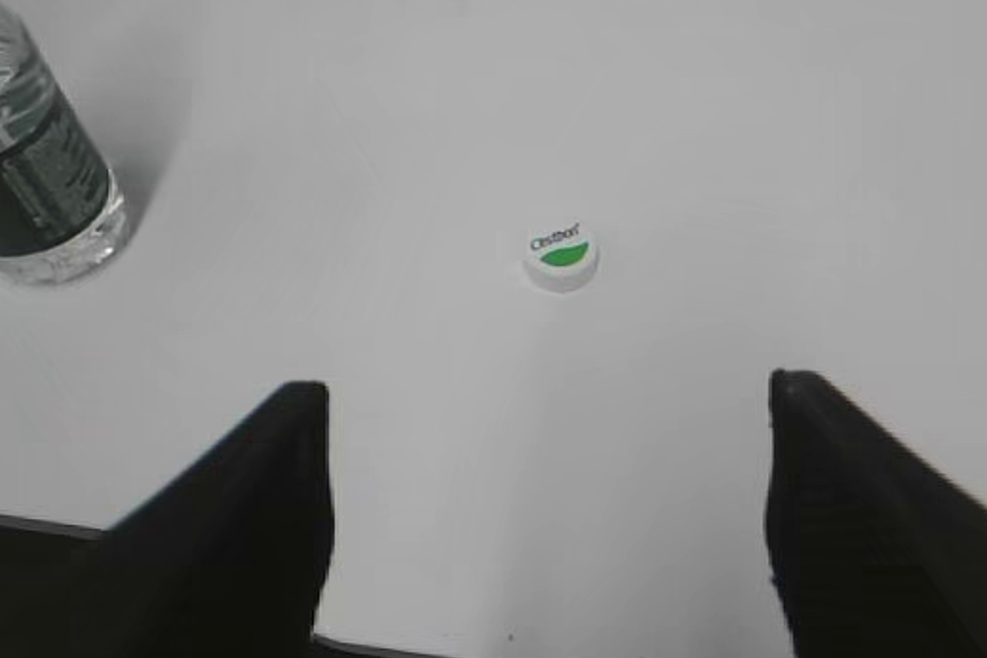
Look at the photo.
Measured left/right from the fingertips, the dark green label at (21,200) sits seven inches left.
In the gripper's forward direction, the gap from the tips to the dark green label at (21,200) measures eight inches.
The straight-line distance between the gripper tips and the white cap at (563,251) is ten inches.
